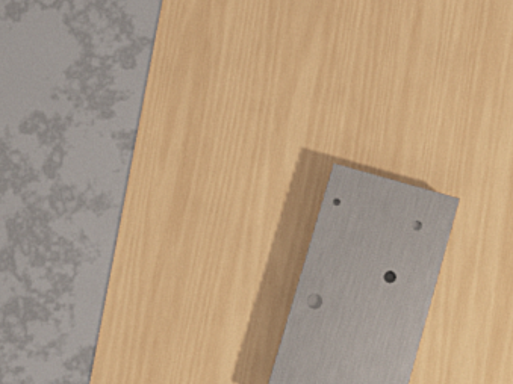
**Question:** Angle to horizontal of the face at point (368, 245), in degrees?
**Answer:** 0

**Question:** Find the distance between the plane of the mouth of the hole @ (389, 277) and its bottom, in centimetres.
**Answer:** 1.4

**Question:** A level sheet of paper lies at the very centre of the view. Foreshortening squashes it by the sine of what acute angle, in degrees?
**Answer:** 77

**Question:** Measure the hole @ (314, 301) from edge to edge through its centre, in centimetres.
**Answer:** 1.0

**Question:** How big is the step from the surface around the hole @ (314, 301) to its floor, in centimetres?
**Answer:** 0.4

